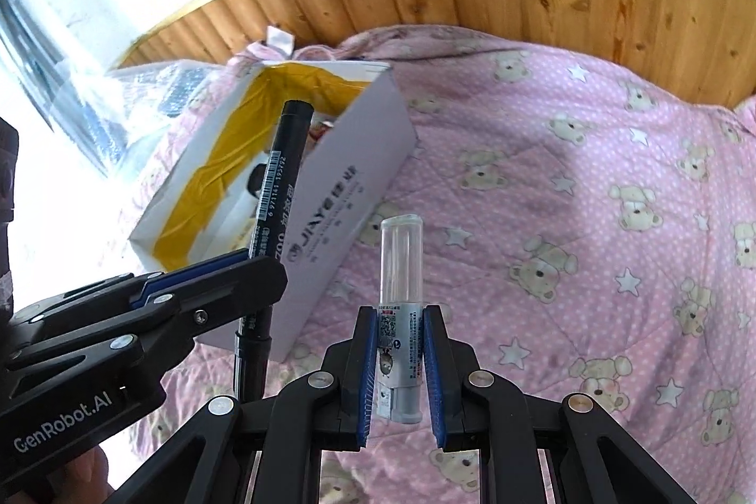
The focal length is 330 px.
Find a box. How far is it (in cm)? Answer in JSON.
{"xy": [347, 172], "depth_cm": 30.3}
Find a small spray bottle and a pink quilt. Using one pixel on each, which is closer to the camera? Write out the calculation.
Small spray bottle: pixel (401, 285), depth: about 12.1 cm
Pink quilt: pixel (622, 242), depth: about 26.7 cm
Compare the depths: 12.1 < 26.7
Answer: small spray bottle
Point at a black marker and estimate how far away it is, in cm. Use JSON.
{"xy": [253, 338], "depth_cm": 12.0}
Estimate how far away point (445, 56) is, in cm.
43.1
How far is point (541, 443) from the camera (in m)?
0.064
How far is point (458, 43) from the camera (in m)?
0.397
